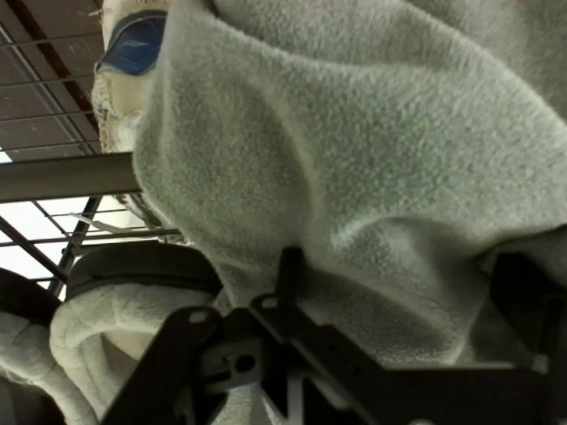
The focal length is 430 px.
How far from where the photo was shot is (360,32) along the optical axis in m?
0.10

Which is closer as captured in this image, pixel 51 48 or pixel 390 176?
pixel 390 176

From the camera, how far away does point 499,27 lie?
4.33 inches

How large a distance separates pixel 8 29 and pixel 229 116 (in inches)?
18.41

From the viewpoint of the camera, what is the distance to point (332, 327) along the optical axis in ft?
0.33

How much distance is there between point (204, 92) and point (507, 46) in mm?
81

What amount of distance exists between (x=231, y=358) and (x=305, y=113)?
0.215 ft

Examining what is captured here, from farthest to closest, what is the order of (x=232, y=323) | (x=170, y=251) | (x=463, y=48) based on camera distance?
(x=170, y=251)
(x=232, y=323)
(x=463, y=48)

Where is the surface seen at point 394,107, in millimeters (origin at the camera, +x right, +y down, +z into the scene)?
(26, -25, 100)

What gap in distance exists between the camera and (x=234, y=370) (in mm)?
116

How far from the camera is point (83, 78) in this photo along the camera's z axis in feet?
1.62

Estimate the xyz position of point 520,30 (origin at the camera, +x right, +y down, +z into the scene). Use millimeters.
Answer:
(63, -48, 111)

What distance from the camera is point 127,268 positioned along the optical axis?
16.8 cm

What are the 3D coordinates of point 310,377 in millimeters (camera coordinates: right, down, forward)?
(6, 36, 94)

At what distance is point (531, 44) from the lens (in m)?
0.11

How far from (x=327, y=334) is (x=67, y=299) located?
117 mm

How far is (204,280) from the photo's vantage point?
169 mm

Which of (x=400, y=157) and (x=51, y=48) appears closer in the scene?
(x=400, y=157)

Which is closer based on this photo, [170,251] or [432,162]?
[432,162]

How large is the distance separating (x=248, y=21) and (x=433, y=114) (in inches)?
1.96

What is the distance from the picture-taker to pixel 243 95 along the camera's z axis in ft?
0.37

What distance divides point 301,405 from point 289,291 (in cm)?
3.3

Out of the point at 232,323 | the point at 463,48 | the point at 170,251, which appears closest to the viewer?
the point at 463,48
